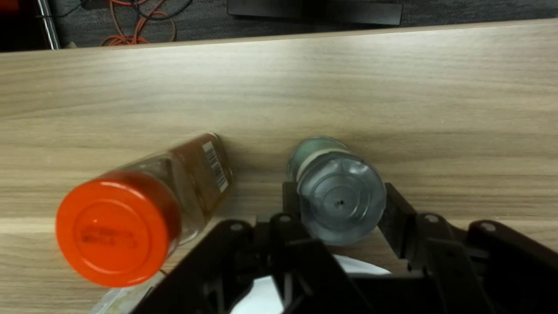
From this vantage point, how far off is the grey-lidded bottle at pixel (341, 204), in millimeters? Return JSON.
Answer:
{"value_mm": 149}
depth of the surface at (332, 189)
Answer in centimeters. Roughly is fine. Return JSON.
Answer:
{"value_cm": 15}
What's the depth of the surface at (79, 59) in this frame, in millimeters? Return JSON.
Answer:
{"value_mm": 215}
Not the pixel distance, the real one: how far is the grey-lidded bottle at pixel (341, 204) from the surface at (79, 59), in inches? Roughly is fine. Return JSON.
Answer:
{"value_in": 8}
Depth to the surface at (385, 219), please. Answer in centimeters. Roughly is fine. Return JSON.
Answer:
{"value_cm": 16}
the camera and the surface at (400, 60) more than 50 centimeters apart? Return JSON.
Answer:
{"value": false}
